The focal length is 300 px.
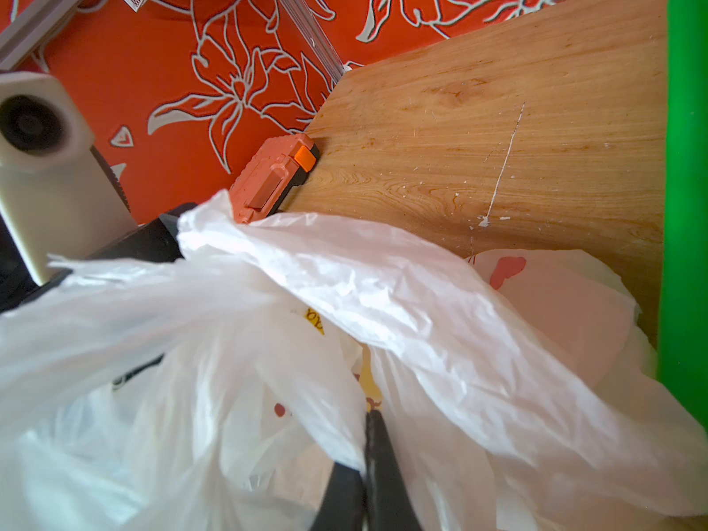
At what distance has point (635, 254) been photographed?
0.730 ft

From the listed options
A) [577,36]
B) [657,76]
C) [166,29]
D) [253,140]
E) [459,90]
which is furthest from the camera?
[253,140]

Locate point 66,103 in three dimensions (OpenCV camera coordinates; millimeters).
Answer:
(-123, -65, 131)

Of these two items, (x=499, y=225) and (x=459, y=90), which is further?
(x=459, y=90)

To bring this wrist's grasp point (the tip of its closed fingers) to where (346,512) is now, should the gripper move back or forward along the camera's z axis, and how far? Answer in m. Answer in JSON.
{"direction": "back", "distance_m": 0.035}

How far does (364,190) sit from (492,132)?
0.199 m

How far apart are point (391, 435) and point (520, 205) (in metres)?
0.287

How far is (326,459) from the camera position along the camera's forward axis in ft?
0.332

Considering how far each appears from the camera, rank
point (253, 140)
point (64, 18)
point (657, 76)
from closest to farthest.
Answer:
point (657, 76)
point (64, 18)
point (253, 140)

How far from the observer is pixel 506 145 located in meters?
0.349

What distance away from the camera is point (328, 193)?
0.544 metres

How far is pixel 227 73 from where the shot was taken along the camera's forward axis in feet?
2.224

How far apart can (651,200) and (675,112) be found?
0.320 ft

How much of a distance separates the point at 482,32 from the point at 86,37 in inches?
27.23

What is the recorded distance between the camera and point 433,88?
501mm

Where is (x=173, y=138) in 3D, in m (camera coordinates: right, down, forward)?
(-0.382, -0.253, 0.643)

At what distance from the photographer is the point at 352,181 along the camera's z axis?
0.513 metres

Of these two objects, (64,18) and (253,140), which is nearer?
(64,18)

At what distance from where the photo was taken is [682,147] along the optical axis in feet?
0.497

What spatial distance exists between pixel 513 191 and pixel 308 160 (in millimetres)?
420

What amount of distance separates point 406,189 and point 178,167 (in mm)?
525

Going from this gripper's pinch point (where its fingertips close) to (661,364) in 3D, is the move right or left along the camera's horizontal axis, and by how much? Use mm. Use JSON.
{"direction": "right", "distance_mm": 127}

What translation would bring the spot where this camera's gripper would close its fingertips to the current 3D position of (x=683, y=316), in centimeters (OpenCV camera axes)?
(14.0, -2.8, 2.8)

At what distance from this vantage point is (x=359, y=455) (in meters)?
0.075

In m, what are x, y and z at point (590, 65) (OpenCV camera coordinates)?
(0.276, -0.217, 0.330)

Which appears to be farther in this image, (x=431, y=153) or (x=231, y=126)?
(x=231, y=126)

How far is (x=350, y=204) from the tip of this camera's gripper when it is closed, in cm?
41.5
